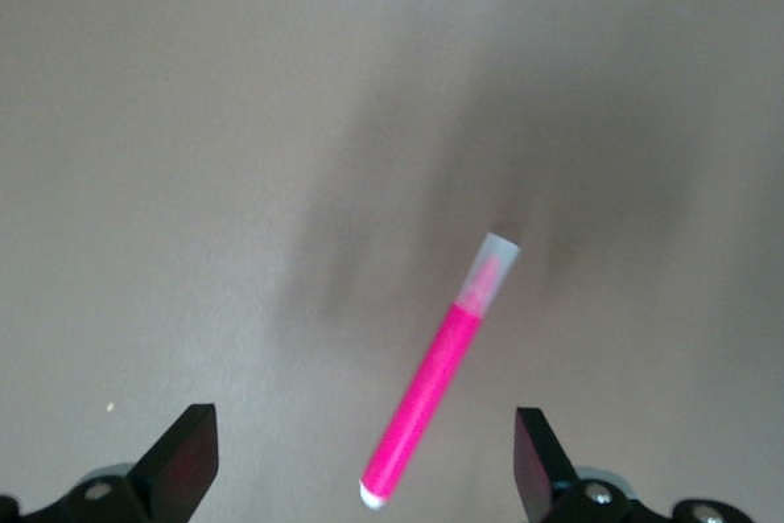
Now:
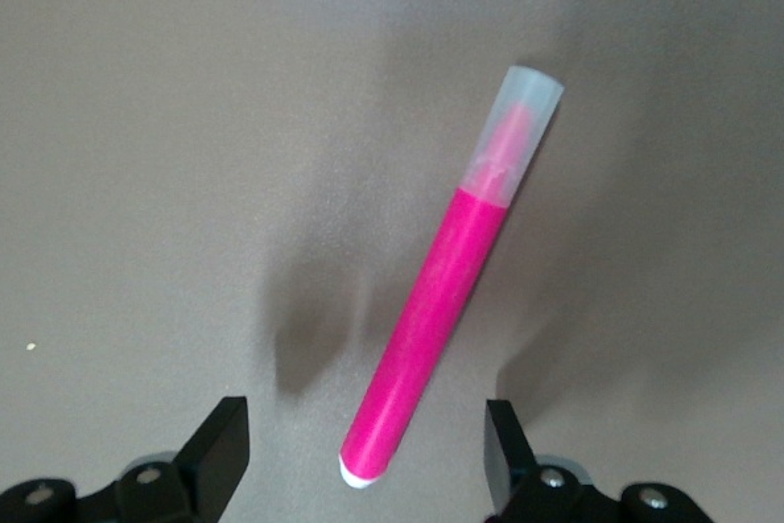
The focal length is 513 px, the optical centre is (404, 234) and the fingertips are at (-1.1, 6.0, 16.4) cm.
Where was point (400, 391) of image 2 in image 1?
[413, 435]
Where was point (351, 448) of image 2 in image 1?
[372, 475]
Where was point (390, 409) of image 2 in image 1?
[405, 443]
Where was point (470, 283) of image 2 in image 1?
[459, 364]
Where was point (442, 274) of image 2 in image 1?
[443, 358]
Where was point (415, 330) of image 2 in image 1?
[422, 393]
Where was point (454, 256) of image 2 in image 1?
[451, 348]
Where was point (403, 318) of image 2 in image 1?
[414, 387]
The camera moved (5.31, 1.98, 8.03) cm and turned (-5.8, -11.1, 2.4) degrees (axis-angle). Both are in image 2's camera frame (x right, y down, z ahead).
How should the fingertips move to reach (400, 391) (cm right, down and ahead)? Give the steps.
In image 1: (413, 435)
Lens distortion: small
Corrected for the turn = (413, 435) rotated by (5.8, 11.1, -2.4) degrees = (519, 378)
Disparity in x = 519 - 400 = 119 px
Pixels from centre = 519 - 404 = 115 px
Depth = (focal length * move right - pixels from centre * move ahead) / disparity = (513 * 5.31 - 115 * 8.03) / 119 = (2724.03 - 923.45) / 119 = 1800.58 / 119 = 15.1 cm
Right of the camera = (x - centre x) * depth / focal length = (400 - 404) * 15.1 / 513 = -0.1 cm
Down from the camera = (y - centre y) * depth / focal length = (391 - 234) * 15.1 / 513 = 4.6 cm
From the fingertips = (right, down, depth) - fingertips = (-0.1, 4.6, 15.1) - (-1.1, 6.0, 16.4) = (1.0, -1.4, -1.3) cm
Would the fingertips close on that exact spot? maybe
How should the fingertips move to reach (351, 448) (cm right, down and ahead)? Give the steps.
In image 1: (372, 475)
Lens distortion: small
Corrected for the turn = (372, 475) rotated by (5.8, 11.1, -2.4) degrees = (480, 415)
Disparity in x = 480 - 351 = 129 px
Pixels from centre = 480 - 404 = 76 px
Depth = (focal length * move right - pixels from centre * move ahead) / disparity = (513 * 5.31 - 76 * 8.03) / 129 = (2724.03 - 610.28) / 129 = 2113.75 / 129 = 16.4 cm
Right of the camera = (x - centre x) * depth / focal length = (351 - 404) * 16.4 / 513 = -1.7 cm
Down from the camera = (y - centre y) * depth / focal length = (448 - 234) * 16.4 / 513 = 6.8 cm
From the fingertips = (right, down, depth) - fingertips = (-1.7, 6.8, 16.4) - (-1.1, 6.0, 16.4) = (-0.6, 0.8, 0.0) cm
Would the fingertips close on that exact spot? yes
